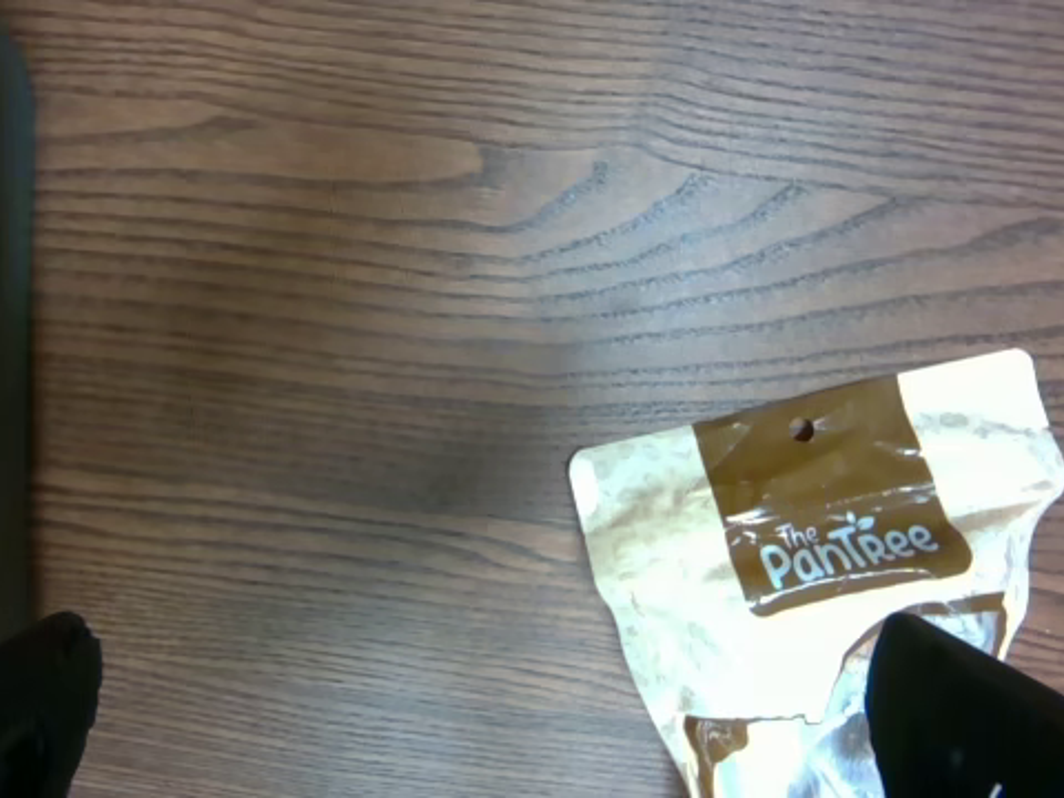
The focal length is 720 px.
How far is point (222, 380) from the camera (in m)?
0.243
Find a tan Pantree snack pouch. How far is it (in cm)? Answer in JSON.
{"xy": [803, 517], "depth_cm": 25.0}
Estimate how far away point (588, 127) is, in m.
0.228
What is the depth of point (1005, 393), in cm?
24.2
